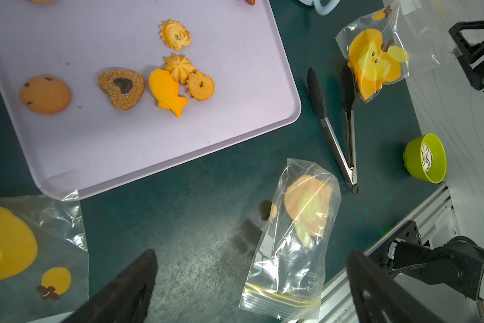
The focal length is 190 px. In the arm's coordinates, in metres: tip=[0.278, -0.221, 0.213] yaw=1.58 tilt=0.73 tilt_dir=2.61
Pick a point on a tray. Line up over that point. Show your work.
Tray: at (92, 147)
Going straight down, the gripper lands at: (192, 211)
Offset right in the image ≈ -0.119 m
Offset up in the image ≈ 0.077 m
Image right, in the arm's axes = (cos(yaw), sin(yaw)) = (cos(1.58), sin(1.58)) = (-0.009, 1.000)
Image up, in the arm's axes = (-sin(yaw), cos(yaw)) = (-1.000, -0.009)
Move = offset right · image right + offset up · image up = -0.119 · (-0.009, 1.000) + 0.077 · (-1.000, -0.009) = (-0.076, -0.120) m
New position = tip + move = (0.278, -0.221) + (-0.076, -0.120) = (0.202, -0.341) m
Length of the move = √((-0.076)² + (-0.120)²) = 0.142 m
Already lined up (within 0.02 m)? 0.142 ≥ 0.02, so no
